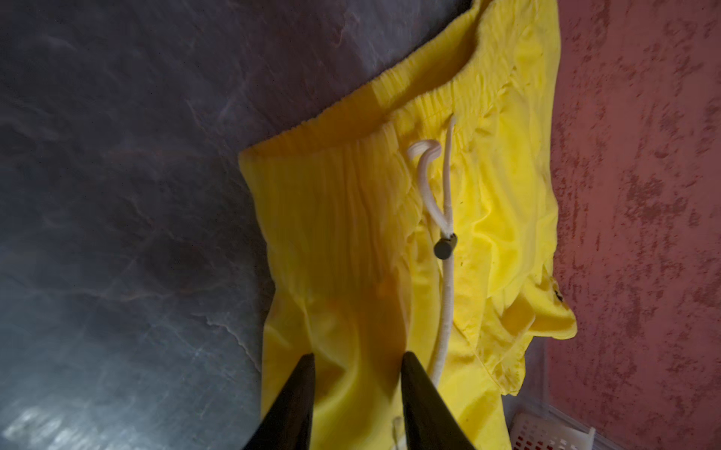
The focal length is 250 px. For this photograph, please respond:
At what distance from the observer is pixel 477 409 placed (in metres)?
0.252

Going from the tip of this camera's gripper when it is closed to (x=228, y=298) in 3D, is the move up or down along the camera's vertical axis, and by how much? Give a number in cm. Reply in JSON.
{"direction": "up", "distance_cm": 2.0}

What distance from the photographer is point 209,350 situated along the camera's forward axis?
10.8 cm

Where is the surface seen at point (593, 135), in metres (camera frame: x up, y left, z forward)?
(0.110, -0.312, 0.335)

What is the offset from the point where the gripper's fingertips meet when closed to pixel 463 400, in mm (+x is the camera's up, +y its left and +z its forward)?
(-101, -97, 138)

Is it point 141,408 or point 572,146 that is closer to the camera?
point 141,408

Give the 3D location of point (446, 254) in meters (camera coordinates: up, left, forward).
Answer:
(-0.017, -0.053, 0.150)

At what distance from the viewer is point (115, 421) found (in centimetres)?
9.1

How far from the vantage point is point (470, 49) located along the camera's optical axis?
0.165 m

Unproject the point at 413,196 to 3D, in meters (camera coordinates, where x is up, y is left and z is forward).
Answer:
(0.014, -0.030, 0.138)

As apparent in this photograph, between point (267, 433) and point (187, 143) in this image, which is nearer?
point (267, 433)

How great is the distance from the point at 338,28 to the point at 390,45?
37mm

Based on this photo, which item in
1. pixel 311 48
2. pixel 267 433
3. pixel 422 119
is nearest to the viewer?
pixel 267 433

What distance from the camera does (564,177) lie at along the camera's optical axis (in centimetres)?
38.6

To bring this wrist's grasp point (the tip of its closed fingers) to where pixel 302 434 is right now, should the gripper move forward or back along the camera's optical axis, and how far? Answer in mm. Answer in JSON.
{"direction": "back", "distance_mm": 20}

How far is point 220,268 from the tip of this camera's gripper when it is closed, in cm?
6.7

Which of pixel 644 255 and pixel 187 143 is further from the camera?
pixel 644 255

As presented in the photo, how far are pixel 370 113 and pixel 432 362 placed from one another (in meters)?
0.135

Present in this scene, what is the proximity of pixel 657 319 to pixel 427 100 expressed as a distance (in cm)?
56.1

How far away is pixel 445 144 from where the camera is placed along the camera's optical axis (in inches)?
6.10

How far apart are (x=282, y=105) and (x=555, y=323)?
432mm

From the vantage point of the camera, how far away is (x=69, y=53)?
0.071 meters

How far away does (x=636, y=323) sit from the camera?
1.440 feet

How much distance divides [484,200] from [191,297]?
205 mm

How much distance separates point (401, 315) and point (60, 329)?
4.48 inches

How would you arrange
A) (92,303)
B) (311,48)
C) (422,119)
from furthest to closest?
(422,119)
(311,48)
(92,303)

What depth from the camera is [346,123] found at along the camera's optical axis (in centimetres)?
12.7
